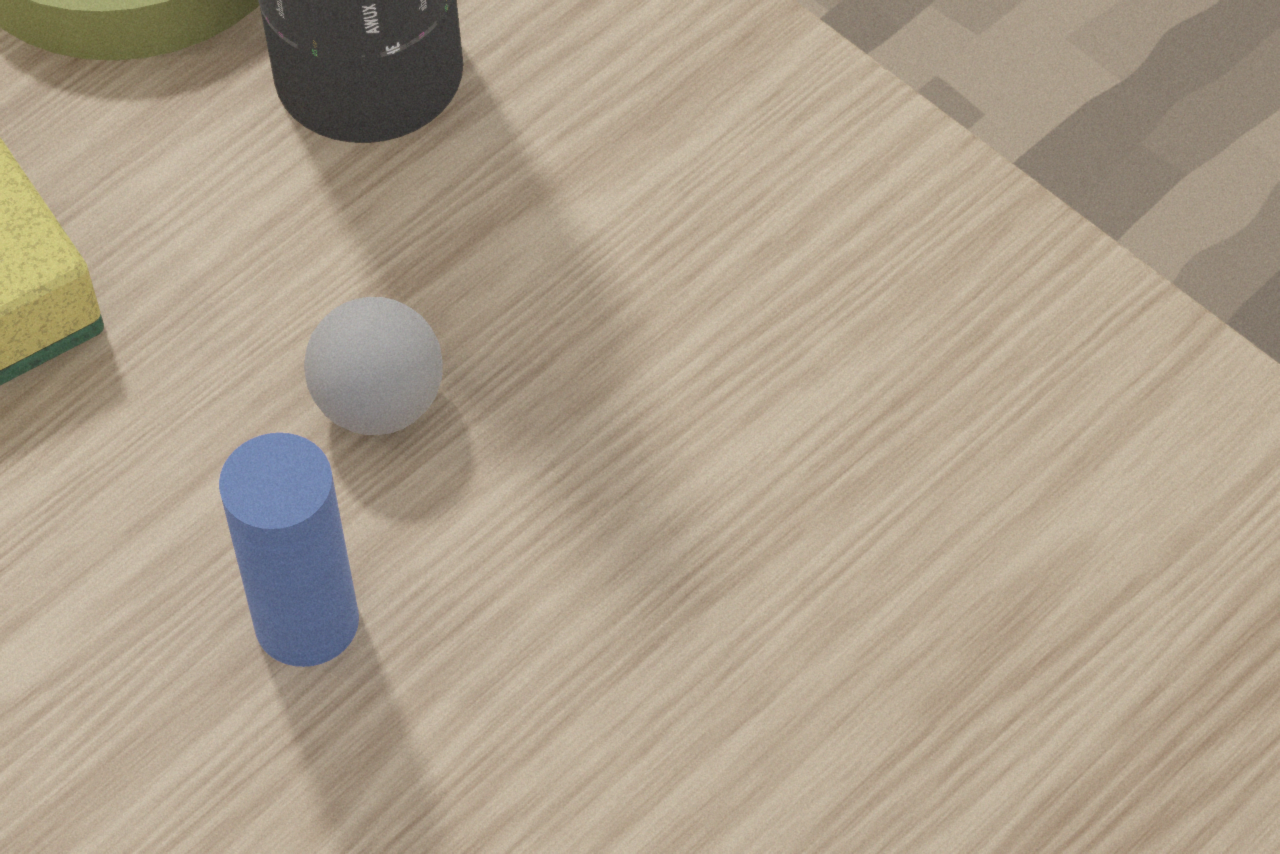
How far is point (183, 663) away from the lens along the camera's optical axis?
0.870 m

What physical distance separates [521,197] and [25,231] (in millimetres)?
150

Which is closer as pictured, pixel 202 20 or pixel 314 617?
pixel 314 617

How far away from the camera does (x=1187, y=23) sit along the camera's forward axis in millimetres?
2087

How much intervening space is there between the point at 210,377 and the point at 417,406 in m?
0.072

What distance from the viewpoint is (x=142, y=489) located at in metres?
0.901

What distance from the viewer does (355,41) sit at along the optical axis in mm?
926

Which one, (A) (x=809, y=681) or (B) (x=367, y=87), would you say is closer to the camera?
(A) (x=809, y=681)

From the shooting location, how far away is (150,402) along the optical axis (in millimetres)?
917

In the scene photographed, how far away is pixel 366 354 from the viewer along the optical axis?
0.879 metres

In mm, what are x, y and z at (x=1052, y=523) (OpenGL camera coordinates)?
(118, -28, -890)

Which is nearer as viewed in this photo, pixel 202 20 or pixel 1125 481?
pixel 1125 481

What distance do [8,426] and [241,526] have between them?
0.441 feet

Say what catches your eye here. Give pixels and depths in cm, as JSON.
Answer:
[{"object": "cylinder", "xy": [290, 548], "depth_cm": 81.5}]

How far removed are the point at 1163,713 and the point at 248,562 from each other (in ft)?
0.829

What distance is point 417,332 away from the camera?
0.887 m

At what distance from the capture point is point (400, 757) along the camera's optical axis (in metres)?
0.853

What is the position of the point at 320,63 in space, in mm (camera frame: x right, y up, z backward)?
(-96, 109, -938)
